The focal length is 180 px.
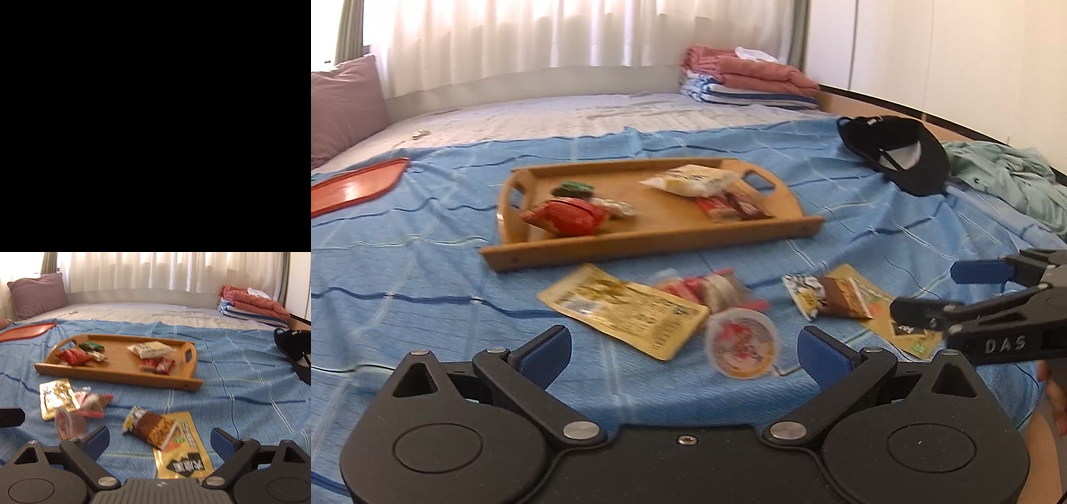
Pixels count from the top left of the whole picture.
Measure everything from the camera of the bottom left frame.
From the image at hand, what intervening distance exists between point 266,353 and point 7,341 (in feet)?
3.487

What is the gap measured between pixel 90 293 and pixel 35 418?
176.8cm

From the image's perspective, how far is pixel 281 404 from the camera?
310 millimetres

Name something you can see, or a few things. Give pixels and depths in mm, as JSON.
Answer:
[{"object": "brown bar", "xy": [152, 426], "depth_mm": 244}, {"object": "round jelly cup", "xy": [68, 424], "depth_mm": 216}, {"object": "red tray", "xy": [23, 331], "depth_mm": 775}, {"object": "wooden tray", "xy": [119, 372], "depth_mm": 356}, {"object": "yellow pouch", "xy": [56, 397], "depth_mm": 301}, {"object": "black cap", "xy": [310, 355], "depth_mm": 514}]

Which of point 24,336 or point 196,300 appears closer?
point 24,336

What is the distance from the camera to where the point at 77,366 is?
37.0 centimetres

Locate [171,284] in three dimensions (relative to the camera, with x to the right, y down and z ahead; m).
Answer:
(0.133, -0.857, 1.536)

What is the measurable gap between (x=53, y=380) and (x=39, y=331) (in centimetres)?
55.1

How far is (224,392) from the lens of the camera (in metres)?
0.348

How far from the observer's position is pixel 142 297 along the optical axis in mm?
1649

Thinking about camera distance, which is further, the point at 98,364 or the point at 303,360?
the point at 303,360

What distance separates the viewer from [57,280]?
1.478m

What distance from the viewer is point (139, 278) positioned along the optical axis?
1554 millimetres

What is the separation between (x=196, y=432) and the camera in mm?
251

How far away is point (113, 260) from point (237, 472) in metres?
1.901

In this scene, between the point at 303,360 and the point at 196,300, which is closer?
the point at 303,360

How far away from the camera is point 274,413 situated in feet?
0.948

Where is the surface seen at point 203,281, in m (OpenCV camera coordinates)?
(0.427, -0.878, 1.480)
